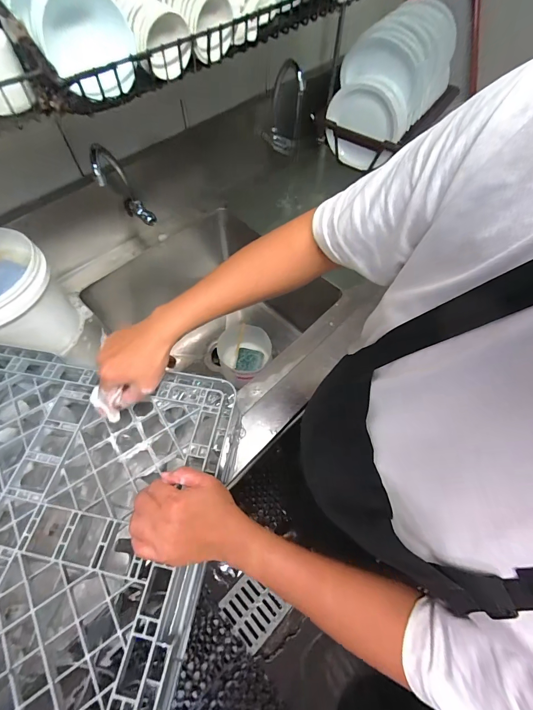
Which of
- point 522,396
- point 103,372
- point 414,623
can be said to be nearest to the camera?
point 522,396

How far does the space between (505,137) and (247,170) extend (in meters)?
0.98

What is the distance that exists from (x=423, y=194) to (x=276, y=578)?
1.392 feet

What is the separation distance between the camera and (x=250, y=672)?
43.76 inches

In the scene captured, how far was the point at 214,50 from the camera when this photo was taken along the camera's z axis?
48.5 cm

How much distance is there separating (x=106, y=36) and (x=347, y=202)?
14.44 inches

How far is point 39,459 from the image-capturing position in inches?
18.31

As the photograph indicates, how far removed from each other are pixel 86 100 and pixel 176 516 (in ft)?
1.72

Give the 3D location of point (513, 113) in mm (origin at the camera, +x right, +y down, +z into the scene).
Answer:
(156, -152, 207)

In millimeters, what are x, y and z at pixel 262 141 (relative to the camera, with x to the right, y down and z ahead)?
(-11, -663, 1022)

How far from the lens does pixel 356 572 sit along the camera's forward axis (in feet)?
1.21

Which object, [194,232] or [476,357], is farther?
[194,232]

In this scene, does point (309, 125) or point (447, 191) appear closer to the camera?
point (447, 191)

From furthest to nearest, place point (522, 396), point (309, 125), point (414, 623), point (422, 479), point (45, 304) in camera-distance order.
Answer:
point (309, 125) → point (45, 304) → point (414, 623) → point (422, 479) → point (522, 396)

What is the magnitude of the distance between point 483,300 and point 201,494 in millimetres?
360

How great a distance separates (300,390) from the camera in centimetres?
67.2

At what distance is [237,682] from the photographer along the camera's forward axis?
1.09 m

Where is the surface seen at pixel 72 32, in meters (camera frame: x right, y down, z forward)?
(-0.237, -0.393, 0.400)

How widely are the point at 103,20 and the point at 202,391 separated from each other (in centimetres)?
47.9

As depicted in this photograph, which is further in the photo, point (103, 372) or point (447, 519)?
point (103, 372)

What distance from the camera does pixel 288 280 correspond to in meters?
0.43

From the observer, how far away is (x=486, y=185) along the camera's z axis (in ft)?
0.73

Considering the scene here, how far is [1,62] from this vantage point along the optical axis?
1.185 feet
